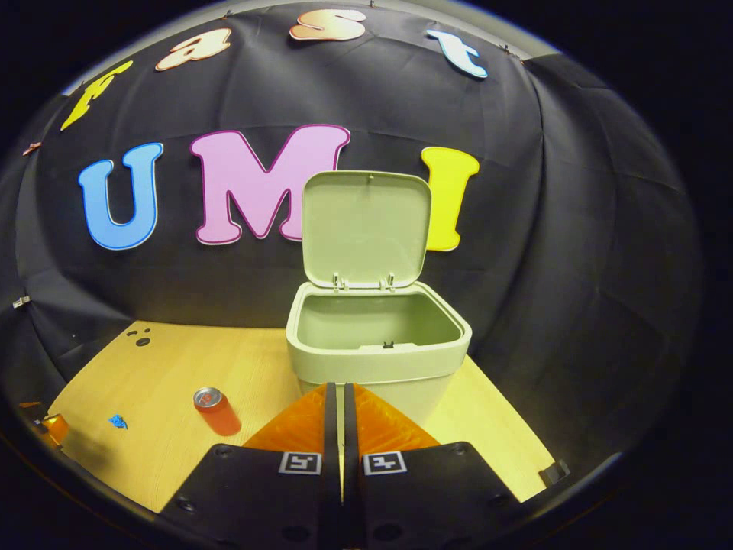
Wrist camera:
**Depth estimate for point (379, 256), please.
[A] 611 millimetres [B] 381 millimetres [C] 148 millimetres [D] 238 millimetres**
B

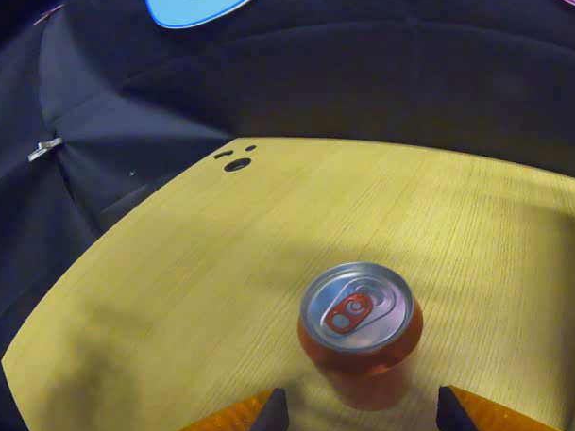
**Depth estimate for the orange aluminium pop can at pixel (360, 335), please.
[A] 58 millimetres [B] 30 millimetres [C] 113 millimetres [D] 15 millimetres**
C

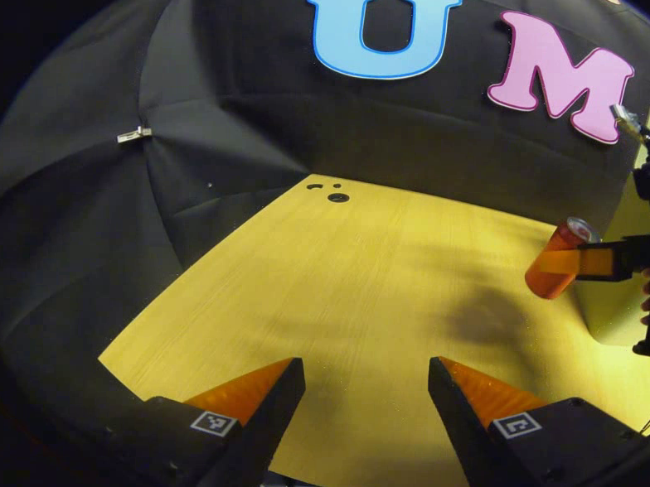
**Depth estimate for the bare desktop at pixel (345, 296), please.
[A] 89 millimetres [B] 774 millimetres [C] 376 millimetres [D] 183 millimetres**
C

